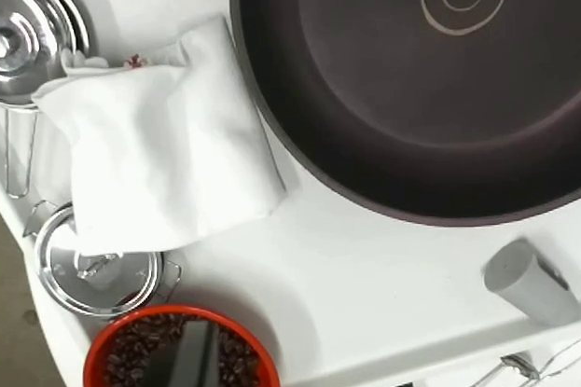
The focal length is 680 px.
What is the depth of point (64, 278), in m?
0.55
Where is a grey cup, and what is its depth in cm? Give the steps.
Pixel: (532, 282)
Endpoints: (497, 252), (564, 324)
Size in pixels = sqrt((564 - 497)^2 + (324 - 252)^2) = 98 px
Real size ≈ 7.6 cm
Distance from the camera = focal length * real size / size in pixels = 680 * 7.6 / 98 = 52.7 cm
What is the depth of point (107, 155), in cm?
47.7
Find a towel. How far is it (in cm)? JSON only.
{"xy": [168, 147], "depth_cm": 48.7}
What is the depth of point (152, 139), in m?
0.47
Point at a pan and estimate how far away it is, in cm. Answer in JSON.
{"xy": [466, 73], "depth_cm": 48.7}
